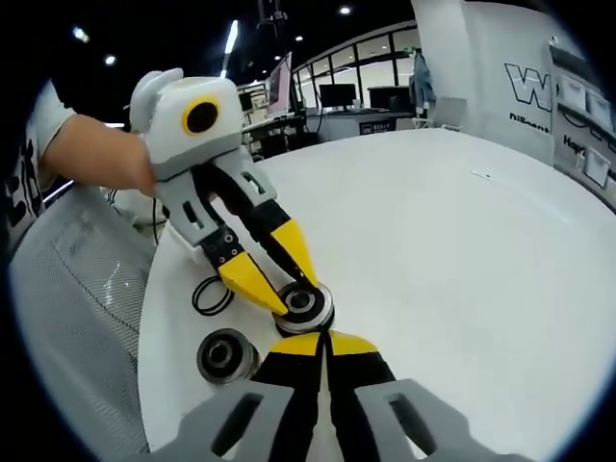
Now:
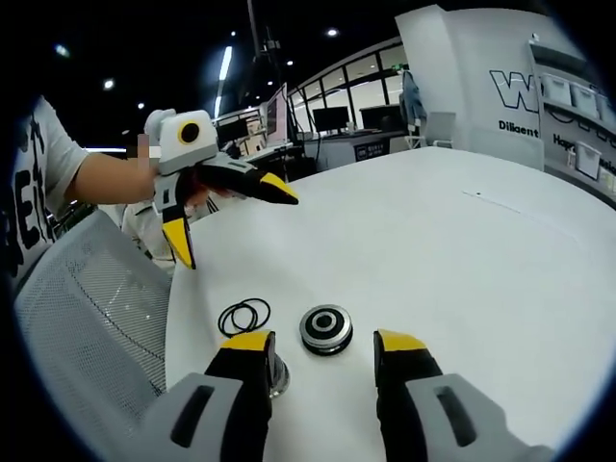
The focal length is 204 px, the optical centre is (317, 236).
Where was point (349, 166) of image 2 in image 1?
[352, 139]
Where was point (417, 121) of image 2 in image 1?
[425, 104]
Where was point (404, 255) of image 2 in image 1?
[402, 232]
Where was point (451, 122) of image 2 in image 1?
[461, 109]
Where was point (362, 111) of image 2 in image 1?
[370, 90]
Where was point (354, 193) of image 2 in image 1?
[353, 166]
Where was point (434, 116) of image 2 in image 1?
[444, 101]
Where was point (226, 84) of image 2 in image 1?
[231, 57]
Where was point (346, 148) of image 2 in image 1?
[351, 124]
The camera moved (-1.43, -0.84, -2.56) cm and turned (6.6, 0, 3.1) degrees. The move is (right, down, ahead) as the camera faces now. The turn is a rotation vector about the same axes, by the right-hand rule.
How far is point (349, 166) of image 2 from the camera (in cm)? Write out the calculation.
Same point in image 1: (352, 139)
Lens distortion: too large to triangulate
Depth ≈ 69.9 cm
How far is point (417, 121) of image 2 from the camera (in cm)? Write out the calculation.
Same point in image 1: (425, 104)
Lens distortion: too large to triangulate
Depth ≈ 180.1 cm
